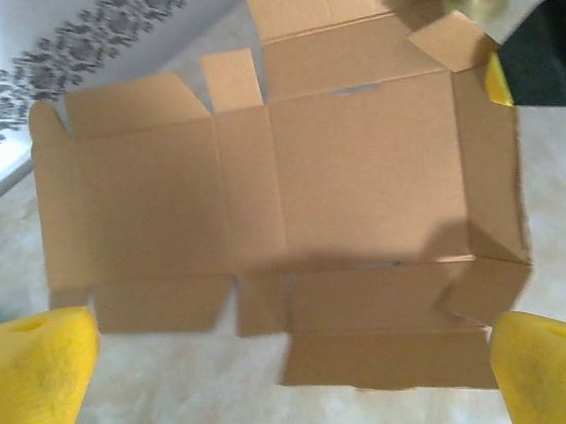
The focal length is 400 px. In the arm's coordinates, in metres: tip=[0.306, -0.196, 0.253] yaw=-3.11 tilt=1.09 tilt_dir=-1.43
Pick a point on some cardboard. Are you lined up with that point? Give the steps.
Cardboard: pixel (353, 197)
Spot straight below the gripper: (357, 422)
Error right in the image ≈ 0.013 m
Error up in the image ≈ 0.156 m
Image right, in the arm's axes = (cos(yaw), sin(yaw)) = (cos(-3.11), sin(-3.11)) = (-1.000, -0.032)
Image up, in the arm's axes = (-sin(yaw), cos(yaw)) = (0.032, -1.000)
Move = error right * image right + error up * image up = 0.013 * (-1.000, -0.032) + 0.156 * (0.032, -1.000) = (-0.008, -0.156) m
Target = tip + move = (0.306, -0.196) + (-0.008, -0.156) = (0.298, -0.352) m
Length of the move = sqrt((-0.008)^2 + (-0.156)^2) = 0.156 m
Lined up (within 0.02 m)? 0.156 >= 0.02, so no
